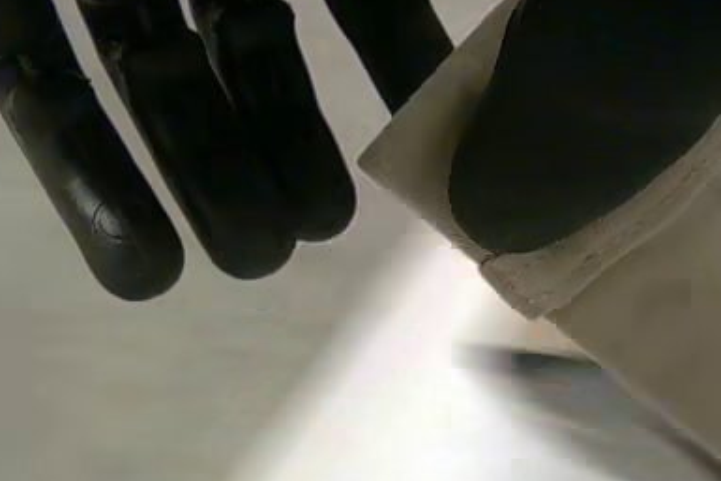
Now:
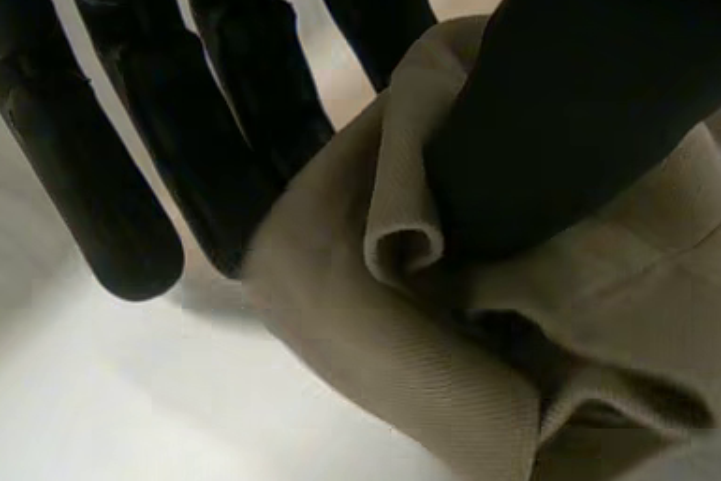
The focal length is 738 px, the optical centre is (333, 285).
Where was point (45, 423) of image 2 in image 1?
out of view
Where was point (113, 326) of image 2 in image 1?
[416, 381]
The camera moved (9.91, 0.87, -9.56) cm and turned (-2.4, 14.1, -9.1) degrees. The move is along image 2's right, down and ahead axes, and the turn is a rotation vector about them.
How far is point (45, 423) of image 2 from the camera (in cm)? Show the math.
In image 1: out of view, so can't triangulate
Depth by eye ≈ 50.2 cm
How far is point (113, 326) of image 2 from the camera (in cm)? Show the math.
In image 1: (416, 381)
Lens distortion: small
Corrected for the turn = (416, 381) rotated by (2.4, -14.1, 9.1) degrees = (220, 348)
Parallax in x = 220 − 113 = 107 px
Pixels from centre = 220 − 333 = -113 px
Depth = (focal length × move right − pixels from centre × move ahead) ÷ parallax = (738 × 9.91 − (-113) × (-9.56)) ÷ 107 = (7313.58 − 1080.28) ÷ 107 = 6233.3 ÷ 107 = 58.3 cm
